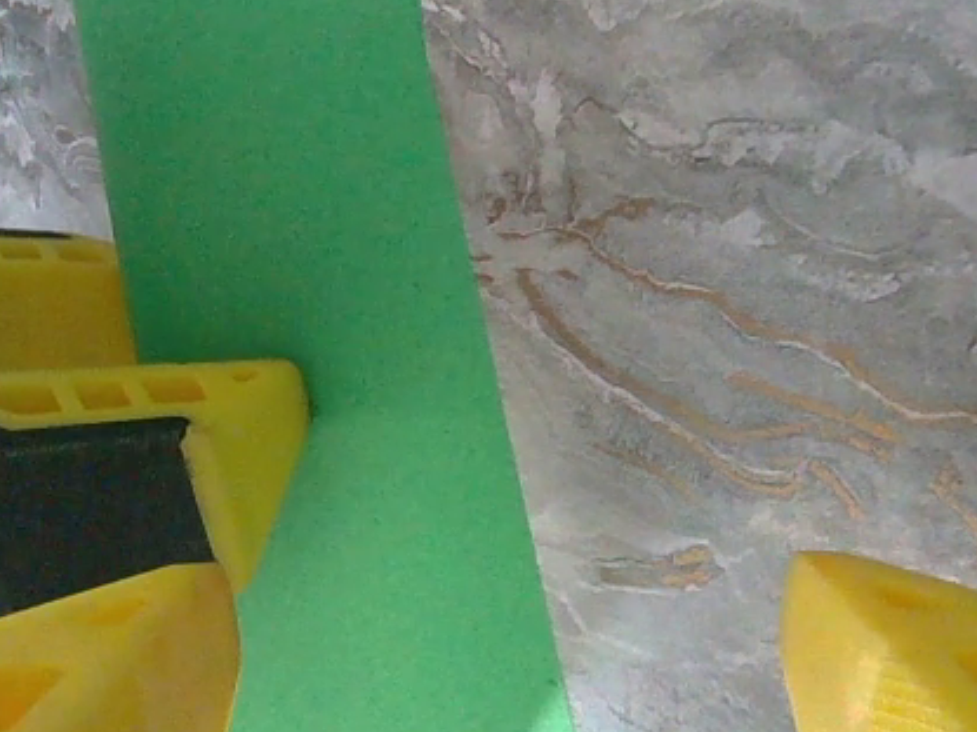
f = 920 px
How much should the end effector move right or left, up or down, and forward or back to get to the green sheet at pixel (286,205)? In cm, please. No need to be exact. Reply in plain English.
4 cm left, 0 cm up and 10 cm forward, relative to the hand.
